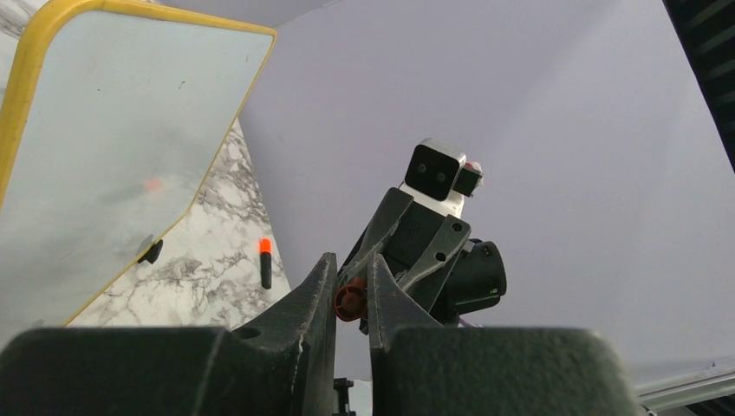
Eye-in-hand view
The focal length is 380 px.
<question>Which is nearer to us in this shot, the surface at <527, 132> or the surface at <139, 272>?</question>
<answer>the surface at <139, 272></answer>
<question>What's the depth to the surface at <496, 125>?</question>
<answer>809 millimeters</answer>
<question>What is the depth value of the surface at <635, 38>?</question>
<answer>756 millimeters</answer>
